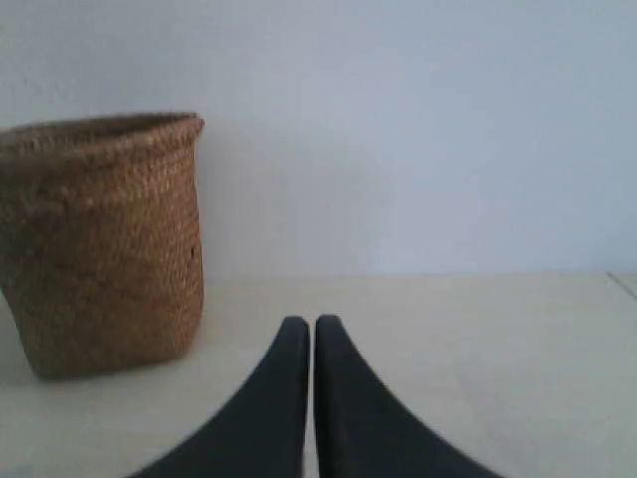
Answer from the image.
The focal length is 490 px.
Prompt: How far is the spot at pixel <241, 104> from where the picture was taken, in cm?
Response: Depth: 64 cm.

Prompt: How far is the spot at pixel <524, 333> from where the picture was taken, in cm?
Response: Depth: 55 cm.

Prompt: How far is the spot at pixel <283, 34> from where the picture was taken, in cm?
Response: Depth: 60 cm.

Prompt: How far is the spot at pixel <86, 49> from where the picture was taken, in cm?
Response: Depth: 62 cm.

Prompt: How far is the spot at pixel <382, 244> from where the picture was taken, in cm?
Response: Depth: 70 cm.

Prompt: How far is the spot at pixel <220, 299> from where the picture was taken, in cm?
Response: Depth: 67 cm.

